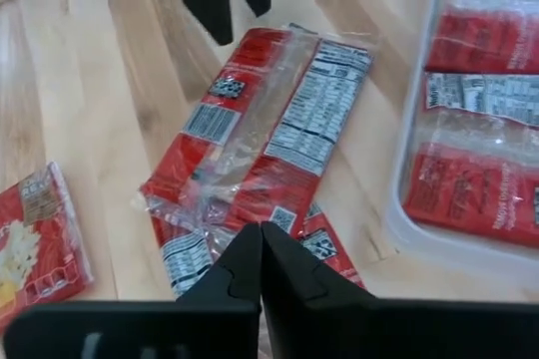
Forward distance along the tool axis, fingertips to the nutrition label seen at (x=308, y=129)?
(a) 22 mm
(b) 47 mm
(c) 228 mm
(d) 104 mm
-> (d) 104 mm
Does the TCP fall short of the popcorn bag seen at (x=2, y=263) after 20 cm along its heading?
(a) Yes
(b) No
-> (b) No
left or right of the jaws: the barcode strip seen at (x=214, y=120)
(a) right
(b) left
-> (b) left
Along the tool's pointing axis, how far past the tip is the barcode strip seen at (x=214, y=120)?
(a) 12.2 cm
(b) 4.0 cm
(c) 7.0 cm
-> (a) 12.2 cm
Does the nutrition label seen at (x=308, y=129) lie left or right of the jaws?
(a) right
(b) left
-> (a) right
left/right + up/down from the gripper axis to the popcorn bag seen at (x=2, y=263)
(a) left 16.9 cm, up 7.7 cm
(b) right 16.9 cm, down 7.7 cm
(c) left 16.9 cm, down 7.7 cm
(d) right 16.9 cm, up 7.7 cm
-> (c) left 16.9 cm, down 7.7 cm
